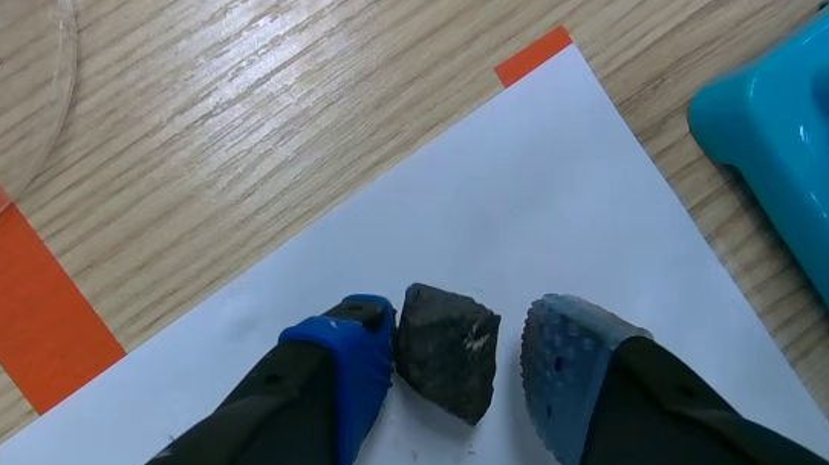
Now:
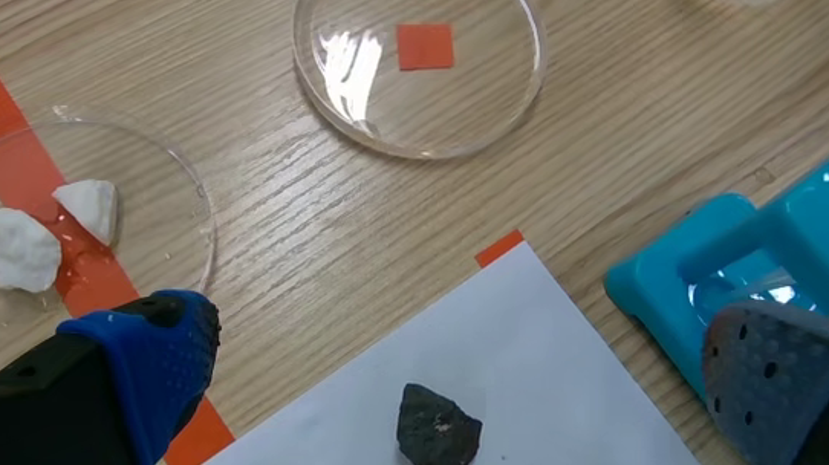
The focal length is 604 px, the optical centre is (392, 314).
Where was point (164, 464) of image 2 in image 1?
[19, 392]
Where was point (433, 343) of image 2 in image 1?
[429, 204]
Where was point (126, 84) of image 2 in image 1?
out of view
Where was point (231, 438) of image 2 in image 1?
[120, 351]
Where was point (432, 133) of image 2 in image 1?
out of view
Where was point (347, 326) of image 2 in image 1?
[297, 177]
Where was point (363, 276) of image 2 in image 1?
[320, 96]
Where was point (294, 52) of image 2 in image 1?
out of view
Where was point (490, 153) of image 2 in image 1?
out of view
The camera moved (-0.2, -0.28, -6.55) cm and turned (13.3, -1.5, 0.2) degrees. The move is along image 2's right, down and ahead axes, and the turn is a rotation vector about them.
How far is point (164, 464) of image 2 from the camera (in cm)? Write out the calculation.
In image 1: (19, 392)
Lens distortion: small
Without the rotation = (19, 392) rotated by (-13.3, 1.5, -0.2) degrees = (20, 541)
Shift in x = 20 - 164 = -144 px
Pixels from centre = 20 - 392 = -372 px
Depth = (focal length · move right - pixels from centre · move ahead) / shift = (604 · (-0.2) - (-372) · (-6.55)) / (-144) = (-120.8 - 2436.6) / (-144) = -2557.4 / (-144) = 17.8 cm
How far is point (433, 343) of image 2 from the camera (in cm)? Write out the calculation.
In image 1: (429, 204)
Lens distortion: small
Without the rotation = (429, 204) rotated by (-13.3, 1.5, -0.2) degrees = (444, 345)
Shift in x = 444 - 433 = 11 px
Pixels from centre = 444 - 392 = 52 px
Depth = (focal length · move right - pixels from centre · move ahead) / shift = (604 · (-0.2) - 52 · (-6.55)) / 11 = (-120.8 - (-340.6)) / 11 = 219.8 / 11 = 20.0 cm
